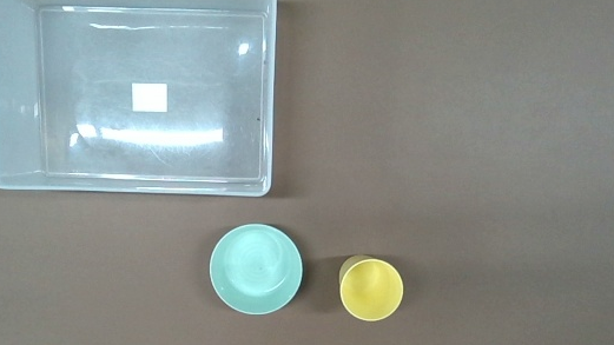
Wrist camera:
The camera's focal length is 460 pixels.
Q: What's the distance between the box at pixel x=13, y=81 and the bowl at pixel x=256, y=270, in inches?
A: My estimate is 14.9 in.
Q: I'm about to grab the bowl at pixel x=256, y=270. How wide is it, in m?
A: Something like 0.126 m.
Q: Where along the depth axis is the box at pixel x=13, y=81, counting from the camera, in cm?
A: It's roughly 54.1 cm from the lens.
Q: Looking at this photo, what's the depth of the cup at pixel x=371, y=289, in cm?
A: 60.6 cm from the camera.
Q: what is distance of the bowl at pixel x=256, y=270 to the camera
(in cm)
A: It's roughly 63.0 cm from the lens.
